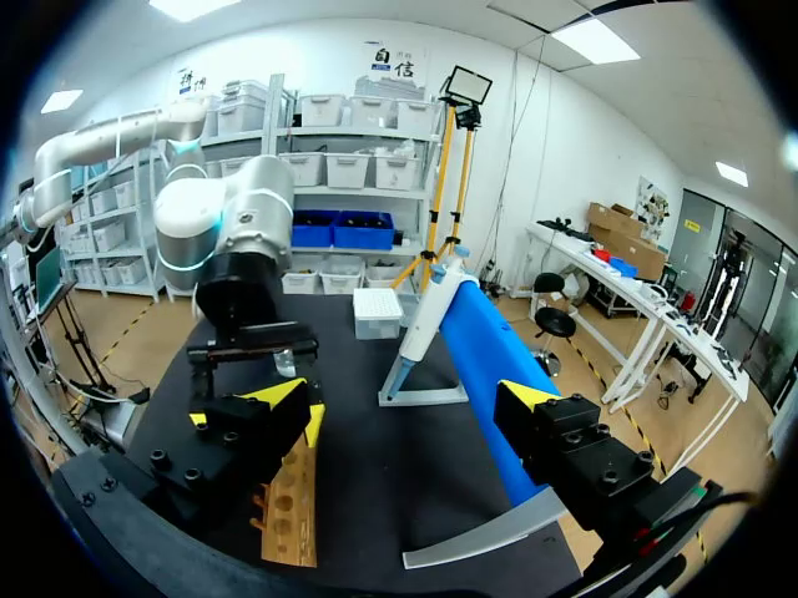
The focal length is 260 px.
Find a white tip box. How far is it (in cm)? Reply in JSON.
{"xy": [377, 312], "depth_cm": 58.4}
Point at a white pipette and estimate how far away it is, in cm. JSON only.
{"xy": [428, 314], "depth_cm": 28.7}
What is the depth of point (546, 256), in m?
2.38
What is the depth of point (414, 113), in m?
1.47
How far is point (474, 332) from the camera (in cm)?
23.4
